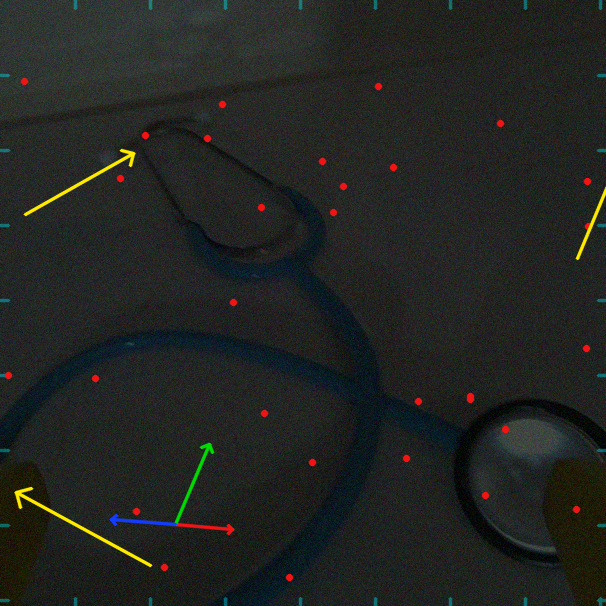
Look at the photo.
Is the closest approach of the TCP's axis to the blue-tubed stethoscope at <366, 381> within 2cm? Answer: Nope.
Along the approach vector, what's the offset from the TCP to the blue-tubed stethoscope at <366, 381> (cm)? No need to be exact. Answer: 8
